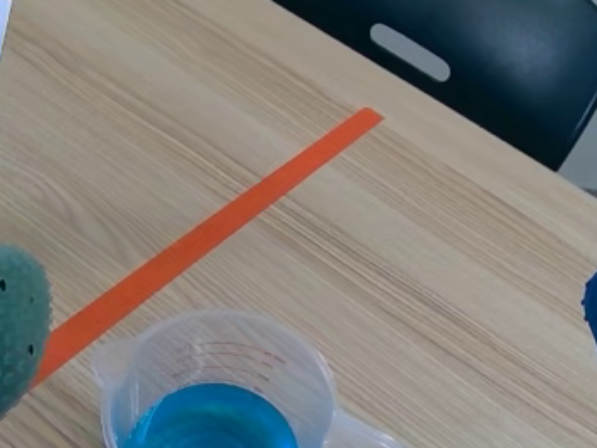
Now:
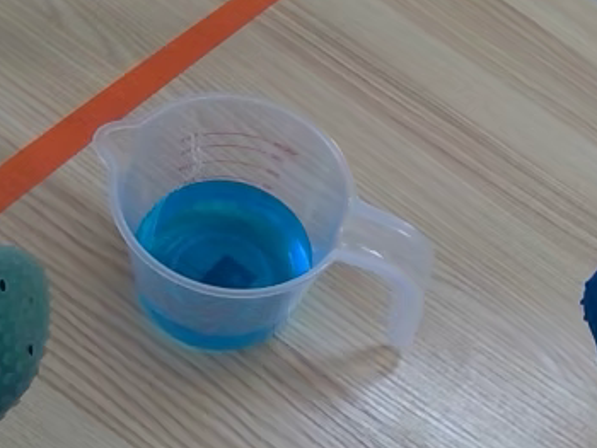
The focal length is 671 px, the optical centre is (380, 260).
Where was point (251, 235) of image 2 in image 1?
[241, 437]
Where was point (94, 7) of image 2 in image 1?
[108, 210]
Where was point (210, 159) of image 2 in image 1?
[204, 366]
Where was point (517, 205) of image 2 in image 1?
[506, 395]
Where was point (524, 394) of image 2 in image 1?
out of view
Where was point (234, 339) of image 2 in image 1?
out of view
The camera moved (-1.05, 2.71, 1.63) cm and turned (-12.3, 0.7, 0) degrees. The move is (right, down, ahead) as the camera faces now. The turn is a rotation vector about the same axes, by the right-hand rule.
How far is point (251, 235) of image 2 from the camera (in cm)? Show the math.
Match in image 1: (241, 437)
Lens distortion: small
Without the rotation = (241, 437) rotated by (12.3, -0.7, 0) degrees = (237, 289)
Disparity in y = 289 - 235 = 54 px
Pixels from centre = 289 - 260 = 29 px
Depth = (focal length * move down - pixels from centre * move ahead) / disparity = (671 * 2.71 - 29 * 1.63) / 54 = (1818.41 - 47.27) / 54 = 1771.14 / 54 = 32.8 cm
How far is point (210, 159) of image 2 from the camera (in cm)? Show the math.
Match in image 1: (204, 366)
Lens distortion: small
Without the rotation = (204, 366) rotated by (12.3, -0.7, 0) degrees = (197, 221)
Disparity in y = 221 - 159 = 62 px
Pixels from centre = 221 - 260 = -39 px
Depth = (focal length * move down - pixels from centre * move ahead) / disparity = (671 * 2.71 - (-39) * 1.63) / 62 = (1818.41 - (-63.57)) / 62 = 1881.98 / 62 = 30.4 cm
